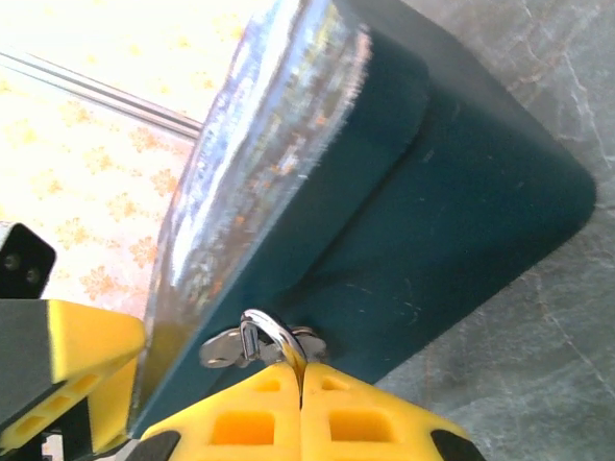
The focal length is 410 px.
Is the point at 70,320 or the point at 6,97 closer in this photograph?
the point at 70,320

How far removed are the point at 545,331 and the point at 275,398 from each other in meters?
0.073

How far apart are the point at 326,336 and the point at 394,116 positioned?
0.232ft

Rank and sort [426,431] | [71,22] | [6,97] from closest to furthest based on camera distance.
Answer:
[426,431] < [71,22] < [6,97]

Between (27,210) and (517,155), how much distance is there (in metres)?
0.770

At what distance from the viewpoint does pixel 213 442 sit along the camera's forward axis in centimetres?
6.6

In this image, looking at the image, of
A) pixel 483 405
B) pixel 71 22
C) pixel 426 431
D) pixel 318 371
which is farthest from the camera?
pixel 71 22

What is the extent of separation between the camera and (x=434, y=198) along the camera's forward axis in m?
0.087

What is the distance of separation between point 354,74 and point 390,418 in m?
0.059

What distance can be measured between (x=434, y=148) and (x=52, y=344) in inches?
6.15

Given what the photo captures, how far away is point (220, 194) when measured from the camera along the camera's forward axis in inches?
5.05

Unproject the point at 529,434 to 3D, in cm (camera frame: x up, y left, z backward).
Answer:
(-5.0, -5.4, -10.0)

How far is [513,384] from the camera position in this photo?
10.7cm

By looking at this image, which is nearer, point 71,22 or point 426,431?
point 426,431

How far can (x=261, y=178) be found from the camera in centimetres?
9.7

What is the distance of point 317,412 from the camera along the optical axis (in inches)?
2.75

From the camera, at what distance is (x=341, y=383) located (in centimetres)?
8.1

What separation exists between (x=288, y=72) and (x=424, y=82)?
4.0 cm

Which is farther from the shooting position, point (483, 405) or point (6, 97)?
point (6, 97)

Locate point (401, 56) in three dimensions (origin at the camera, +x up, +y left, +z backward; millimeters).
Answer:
(30, -16, -71)

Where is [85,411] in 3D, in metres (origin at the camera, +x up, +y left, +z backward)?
(-0.099, 0.121, -0.218)

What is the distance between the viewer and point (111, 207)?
73.0cm

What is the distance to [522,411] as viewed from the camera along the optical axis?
103 mm
